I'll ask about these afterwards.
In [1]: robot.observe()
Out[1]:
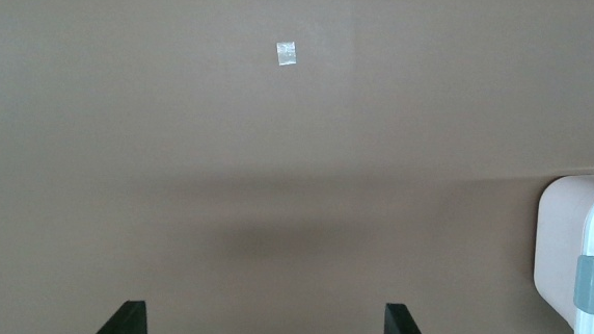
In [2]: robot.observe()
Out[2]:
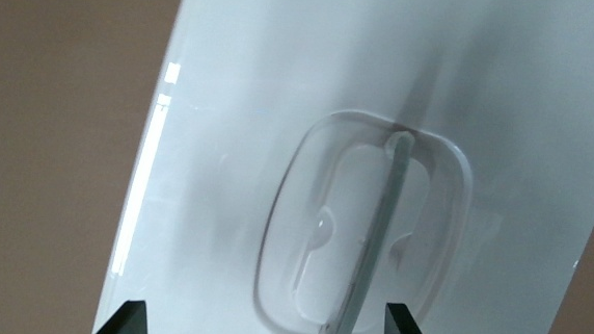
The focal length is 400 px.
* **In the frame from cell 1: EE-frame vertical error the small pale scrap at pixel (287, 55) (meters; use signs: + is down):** -0.169
